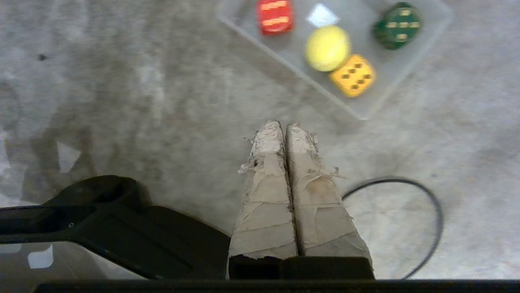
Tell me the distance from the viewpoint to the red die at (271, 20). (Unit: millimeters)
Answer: 373 mm
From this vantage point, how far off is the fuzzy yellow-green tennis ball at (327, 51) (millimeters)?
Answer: 368 mm
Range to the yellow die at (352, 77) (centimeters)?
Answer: 38.4 cm
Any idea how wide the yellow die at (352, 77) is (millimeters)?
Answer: 54 mm
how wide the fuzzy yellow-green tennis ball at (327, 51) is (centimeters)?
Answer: 6.3 cm
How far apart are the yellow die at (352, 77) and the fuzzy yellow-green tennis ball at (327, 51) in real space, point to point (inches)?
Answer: 2.2 in
